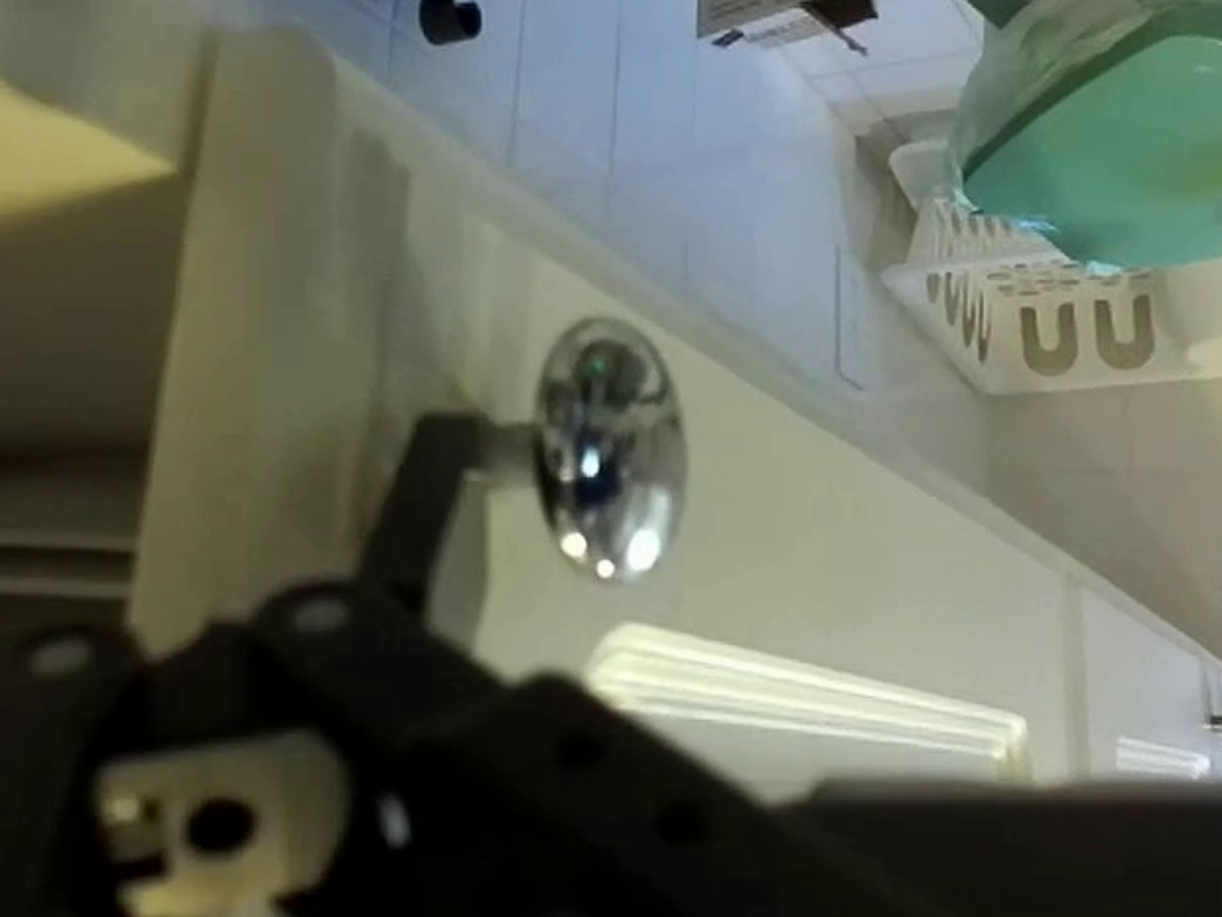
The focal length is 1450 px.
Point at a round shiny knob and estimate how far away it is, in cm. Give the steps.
Pixel: (611, 426)
Endpoints: (588, 322), (628, 580)
Span in pixels = √((628 − 588)² + (580 − 322)²) = 261 px
Actual span ≈ 2.9 cm
Depth = focal length × actual span ÷ span in pixels = 1450 × 2.9 ÷ 261 = 16.1 cm
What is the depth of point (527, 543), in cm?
17.3
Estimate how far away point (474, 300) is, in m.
0.173
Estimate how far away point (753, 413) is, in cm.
24.1
